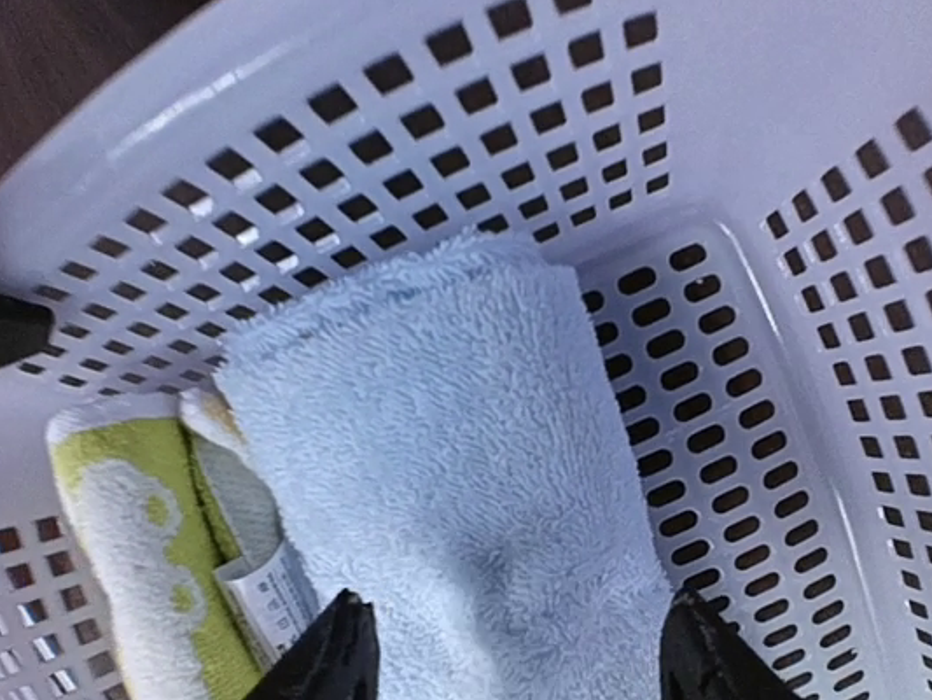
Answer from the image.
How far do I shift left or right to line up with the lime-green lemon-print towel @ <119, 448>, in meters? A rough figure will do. 0.09 m left
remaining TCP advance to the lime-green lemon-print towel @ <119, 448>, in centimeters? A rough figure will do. Around 3 cm
